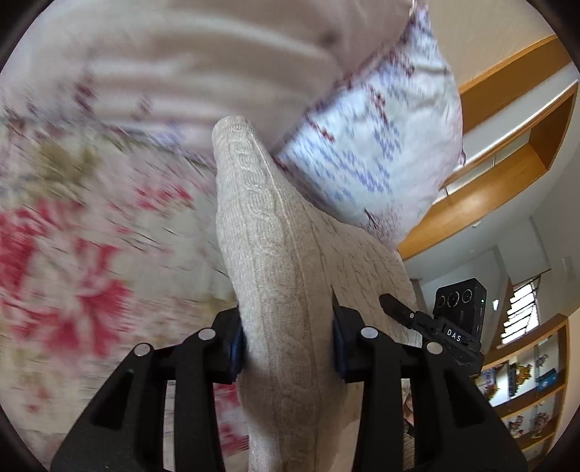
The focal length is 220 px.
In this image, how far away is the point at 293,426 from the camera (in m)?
0.07

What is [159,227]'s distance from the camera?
0.516 ft

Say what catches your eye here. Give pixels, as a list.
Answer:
- floral bedspread (71,254)
- beige cable-knit garment (276,254)

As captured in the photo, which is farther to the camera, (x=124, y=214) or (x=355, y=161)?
(x=355, y=161)

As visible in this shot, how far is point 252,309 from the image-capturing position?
8.1cm

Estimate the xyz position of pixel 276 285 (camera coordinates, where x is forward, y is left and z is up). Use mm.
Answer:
(82, 5, -18)

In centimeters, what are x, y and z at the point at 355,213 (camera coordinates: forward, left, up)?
(33.6, -10.3, 3.8)

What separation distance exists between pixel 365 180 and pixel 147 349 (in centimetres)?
30.9

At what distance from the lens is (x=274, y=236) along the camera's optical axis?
0.298ft

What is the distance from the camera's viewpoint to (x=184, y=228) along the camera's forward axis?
0.574 feet

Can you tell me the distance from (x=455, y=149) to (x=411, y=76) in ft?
0.75

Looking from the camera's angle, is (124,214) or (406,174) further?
(406,174)

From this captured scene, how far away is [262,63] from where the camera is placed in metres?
0.15

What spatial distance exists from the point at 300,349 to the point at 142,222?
0.488 feet

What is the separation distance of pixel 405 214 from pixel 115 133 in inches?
17.99

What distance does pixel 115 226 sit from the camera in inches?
5.06

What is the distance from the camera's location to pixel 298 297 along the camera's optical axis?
82 mm
